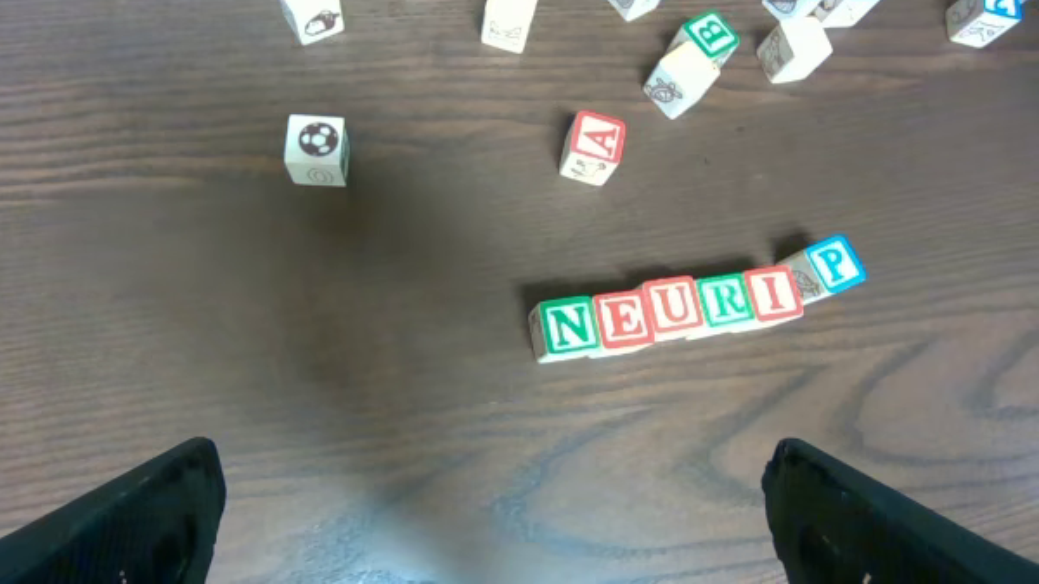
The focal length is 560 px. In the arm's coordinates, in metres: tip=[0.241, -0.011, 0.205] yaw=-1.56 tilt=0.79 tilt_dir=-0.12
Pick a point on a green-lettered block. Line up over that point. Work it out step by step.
Green-lettered block: pixel (563, 317)
Going straight down, the gripper lands at: (436, 466)
Error right in the picture ≈ 0.063 m
Error up in the picture ≈ 0.075 m
Picture right, in the arm's axes = (cos(yaw), sin(yaw)) = (cos(-1.56), sin(-1.56)) = (0.011, -1.000)
Picture up, in the arm's axes = (-sin(yaw), cos(yaw)) = (1.000, 0.011)
Move = error right × picture right + error up × picture up = 0.063 × (0.011, -1.000) + 0.075 × (1.000, 0.011) = (0.076, -0.062) m
Target = tip + move = (0.241, -0.011) + (0.076, -0.062) = (0.317, -0.073) m
Length of the move = √(0.076² + (-0.062)²) = 0.098 m
Lined up before the move (within 0.02 m)? 0.098 ≥ 0.02, so no
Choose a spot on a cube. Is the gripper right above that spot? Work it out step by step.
Cube: pixel (317, 142)
Going straight down, the gripper lands at: (436, 466)
Error right in the picture ≈ -0.072 m
Error up in the picture ≈ 0.168 m
Picture right, in the arm's axes = (cos(yaw), sin(yaw)) = (cos(-1.56), sin(-1.56)) = (0.011, -1.000)
Picture up, in the arm's axes = (-sin(yaw), cos(yaw)) = (1.000, 0.011)
Move = error right × picture right + error up × picture up = -0.072 × (0.011, -1.000) + 0.168 × (1.000, 0.011) = (0.167, 0.074) m
Target = tip + move = (0.241, -0.011) + (0.167, 0.074) = (0.408, 0.063) m
Length of the move = √(0.167² + 0.074²) = 0.183 m
Lined up (within 0.02 m)? 0.183 ≥ 0.02, so no
